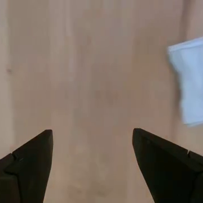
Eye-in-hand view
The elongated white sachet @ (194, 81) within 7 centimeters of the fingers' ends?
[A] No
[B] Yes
A
